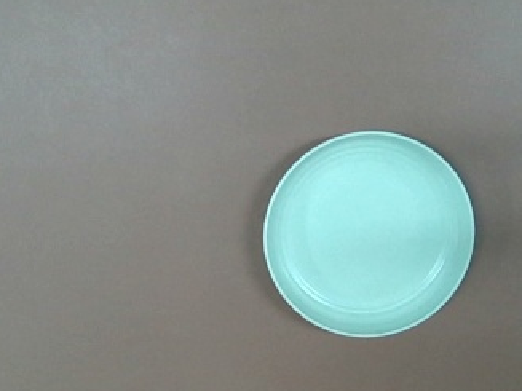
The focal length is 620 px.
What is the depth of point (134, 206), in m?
0.606
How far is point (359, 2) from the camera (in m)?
0.565
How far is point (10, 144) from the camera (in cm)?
59.3
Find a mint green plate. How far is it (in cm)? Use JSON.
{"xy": [371, 227], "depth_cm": 60.4}
